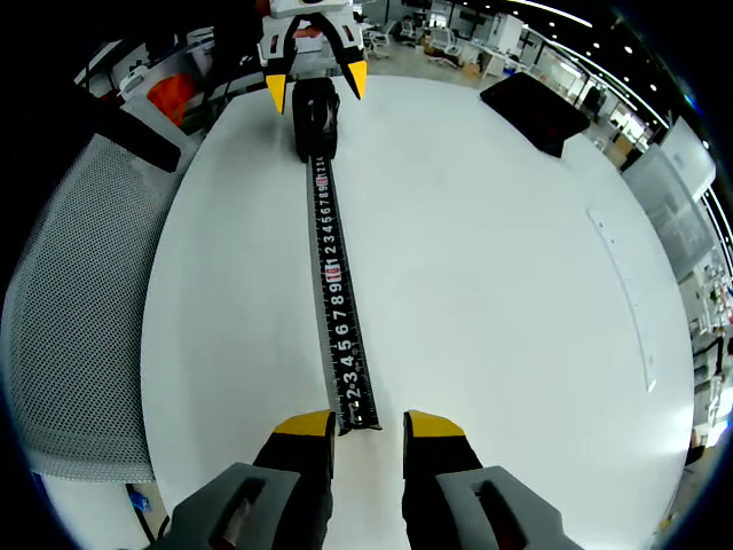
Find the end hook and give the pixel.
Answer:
(361,421)

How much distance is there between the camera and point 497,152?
0.876ft

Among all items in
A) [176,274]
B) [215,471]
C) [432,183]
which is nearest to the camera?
[215,471]

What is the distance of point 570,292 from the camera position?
0.625ft

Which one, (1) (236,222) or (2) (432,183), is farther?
(2) (432,183)

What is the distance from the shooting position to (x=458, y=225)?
0.206m

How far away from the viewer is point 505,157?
10.46 inches

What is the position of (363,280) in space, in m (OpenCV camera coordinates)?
(-0.005, -0.008, 0.179)

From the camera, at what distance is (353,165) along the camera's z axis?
0.228 m

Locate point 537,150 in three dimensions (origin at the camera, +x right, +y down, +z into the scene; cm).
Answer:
(29.4, -24.7, 29.6)

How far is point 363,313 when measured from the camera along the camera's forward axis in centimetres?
16.9

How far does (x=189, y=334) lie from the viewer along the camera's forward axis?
15.2 cm

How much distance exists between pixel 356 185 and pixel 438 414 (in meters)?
0.207

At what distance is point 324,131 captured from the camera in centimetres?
20.7

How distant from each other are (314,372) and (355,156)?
21.8 cm

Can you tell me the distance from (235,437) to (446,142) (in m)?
0.375

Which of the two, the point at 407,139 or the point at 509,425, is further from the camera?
the point at 407,139

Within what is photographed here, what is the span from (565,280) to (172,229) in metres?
0.421
